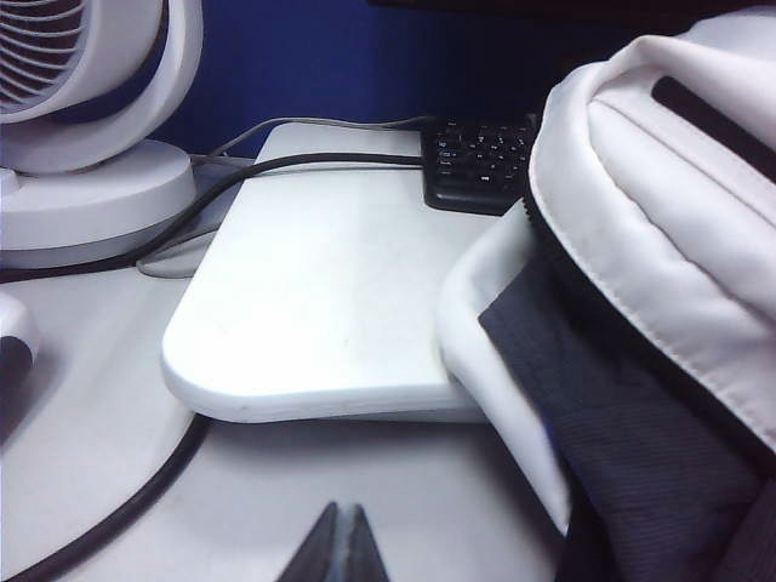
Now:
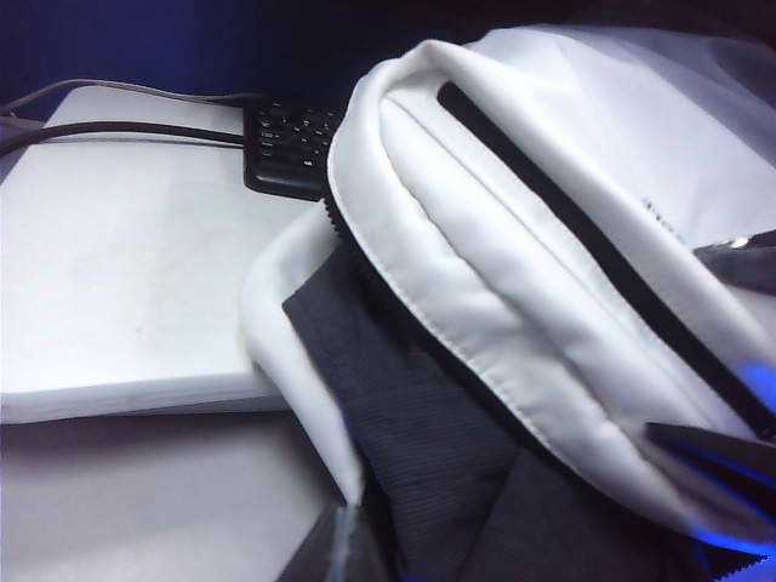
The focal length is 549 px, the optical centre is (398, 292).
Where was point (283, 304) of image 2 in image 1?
[478, 318]
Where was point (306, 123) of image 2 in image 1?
[481, 139]
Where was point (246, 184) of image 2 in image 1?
[427, 203]
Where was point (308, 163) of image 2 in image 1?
[485, 178]
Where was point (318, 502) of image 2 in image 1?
[515, 519]
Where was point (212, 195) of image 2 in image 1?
[398, 215]
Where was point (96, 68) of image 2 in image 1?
[291, 108]
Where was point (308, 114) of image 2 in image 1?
[482, 130]
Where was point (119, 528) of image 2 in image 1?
hidden
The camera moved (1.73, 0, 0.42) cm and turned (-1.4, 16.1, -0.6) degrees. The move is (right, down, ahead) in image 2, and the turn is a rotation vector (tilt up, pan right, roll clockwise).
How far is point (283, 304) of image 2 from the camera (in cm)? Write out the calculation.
Match in image 1: (478, 318)
Lens distortion: small
Without the rotation = (478, 318) rotated by (1.4, -16.1, 0.6) degrees = (322, 304)
Parallax in x = 322 - 283 = 39 px
Pixels from centre = 322 - 398 = -76 px
Depth = (focal length × move right - pixels from centre × move ahead) / parallax = (549 × 1.73 - (-76) × 0.42) / 39 = (949.77 - (-31.92)) / 39 = 981.69 / 39 = 25.2 cm
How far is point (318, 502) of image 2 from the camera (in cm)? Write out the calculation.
Match in image 1: (515, 519)
Lens distortion: small
Without the rotation = (515, 519) rotated by (1.4, -16.1, 0.6) degrees = (356, 500)
Parallax in x = 356 - 318 = 38 px
Pixels from centre = 356 - 398 = -42 px
Depth = (focal length × move right - pixels from centre × move ahead) / parallax = (549 × 1.73 - (-42) × 0.42) / 38 = (949.77 - (-17.64)) / 38 = 967.41 / 38 = 25.5 cm
